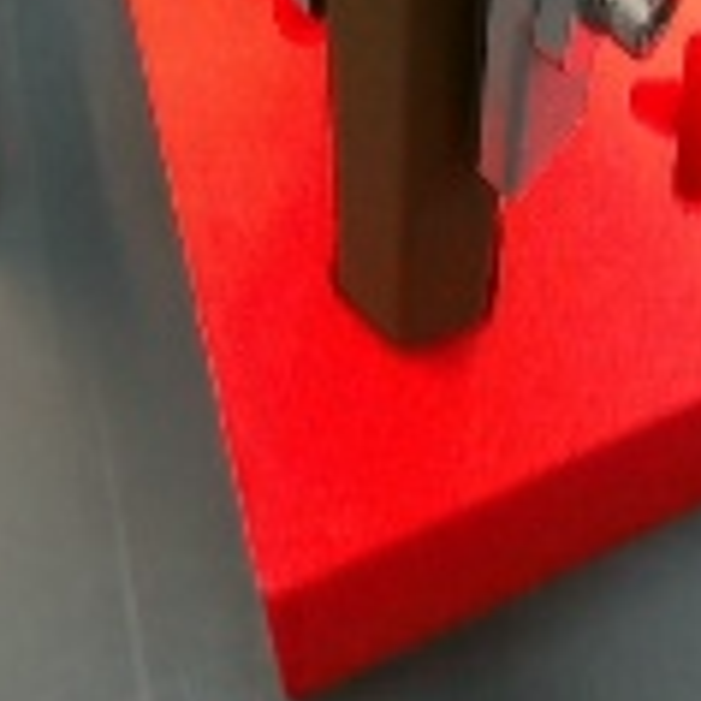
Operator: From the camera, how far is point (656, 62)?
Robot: 19.6 cm.
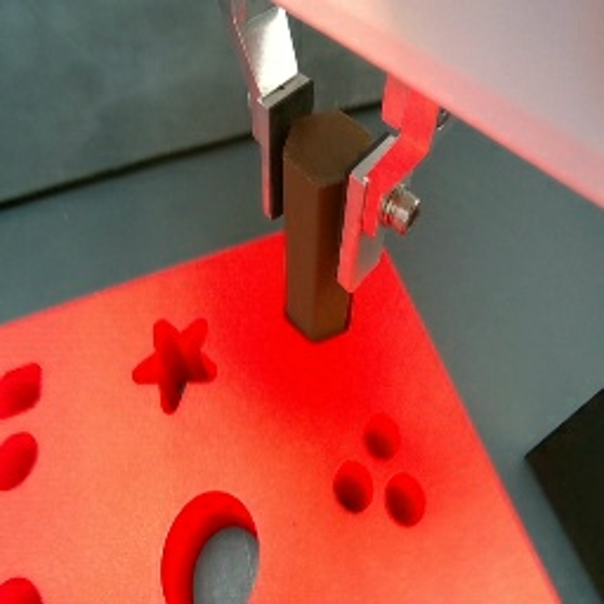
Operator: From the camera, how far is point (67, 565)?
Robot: 13.1 cm.
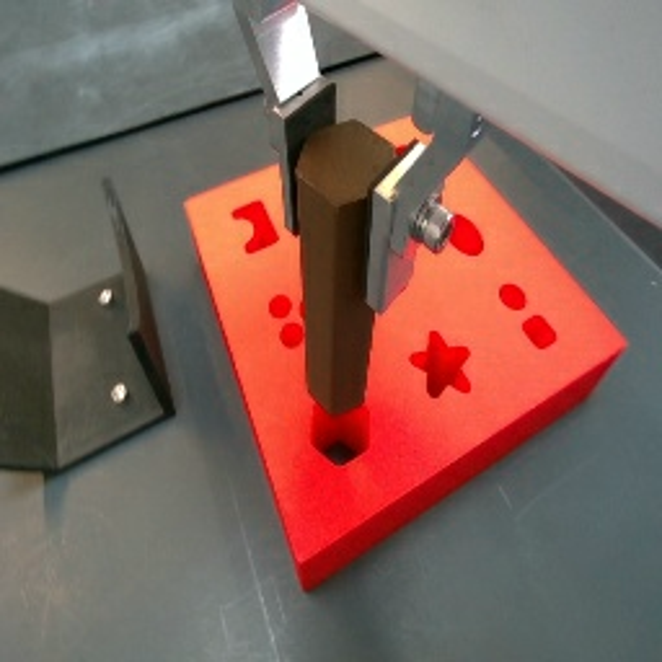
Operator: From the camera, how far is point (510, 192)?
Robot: 39.7 cm.
